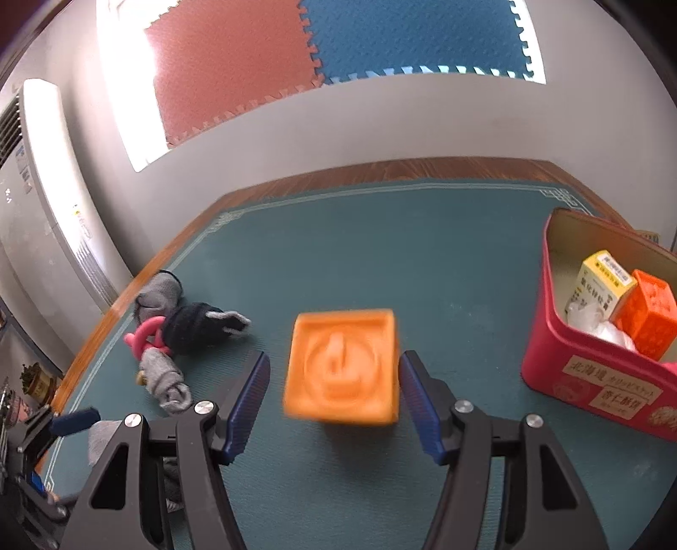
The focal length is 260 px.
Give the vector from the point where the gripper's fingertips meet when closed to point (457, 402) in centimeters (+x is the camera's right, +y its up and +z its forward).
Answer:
(4.1, -0.2, -5.4)

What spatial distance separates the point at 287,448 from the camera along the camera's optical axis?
0.15 metres

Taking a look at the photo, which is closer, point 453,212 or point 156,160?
point 453,212

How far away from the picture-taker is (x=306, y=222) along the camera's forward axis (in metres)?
0.39

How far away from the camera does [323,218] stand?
39.0 cm

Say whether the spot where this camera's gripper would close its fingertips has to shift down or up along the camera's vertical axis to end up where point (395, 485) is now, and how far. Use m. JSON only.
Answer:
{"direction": "down", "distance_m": 0.074}

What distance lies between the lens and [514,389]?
0.13m

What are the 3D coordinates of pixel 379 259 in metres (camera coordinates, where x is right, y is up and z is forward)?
(0.050, 0.032, 0.276)

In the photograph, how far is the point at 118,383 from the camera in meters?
0.22

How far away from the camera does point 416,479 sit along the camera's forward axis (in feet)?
0.37

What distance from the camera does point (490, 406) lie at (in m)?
0.13

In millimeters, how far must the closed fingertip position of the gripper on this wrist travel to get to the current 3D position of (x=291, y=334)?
103

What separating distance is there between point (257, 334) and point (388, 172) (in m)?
0.44

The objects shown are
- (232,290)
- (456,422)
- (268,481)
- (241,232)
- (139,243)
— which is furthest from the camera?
(139,243)

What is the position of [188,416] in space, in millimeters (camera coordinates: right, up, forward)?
(-48, -42, 69)

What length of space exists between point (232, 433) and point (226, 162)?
80.7 cm

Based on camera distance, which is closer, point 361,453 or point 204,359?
point 361,453

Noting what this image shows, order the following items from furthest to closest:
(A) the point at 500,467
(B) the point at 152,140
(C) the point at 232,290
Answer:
(B) the point at 152,140 > (C) the point at 232,290 > (A) the point at 500,467

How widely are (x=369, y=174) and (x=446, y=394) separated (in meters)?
0.52

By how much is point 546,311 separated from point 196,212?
980 millimetres

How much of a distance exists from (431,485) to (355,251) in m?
0.25

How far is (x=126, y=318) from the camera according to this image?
32.8 cm

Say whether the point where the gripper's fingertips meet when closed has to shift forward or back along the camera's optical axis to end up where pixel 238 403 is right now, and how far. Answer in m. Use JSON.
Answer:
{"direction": "back", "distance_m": 0.048}

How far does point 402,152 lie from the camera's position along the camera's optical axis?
0.58m

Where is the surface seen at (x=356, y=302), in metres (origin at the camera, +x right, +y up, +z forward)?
(0.021, -0.011, 0.236)

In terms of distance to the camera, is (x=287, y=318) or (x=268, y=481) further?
(x=287, y=318)

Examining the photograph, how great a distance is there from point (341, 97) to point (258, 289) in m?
0.54
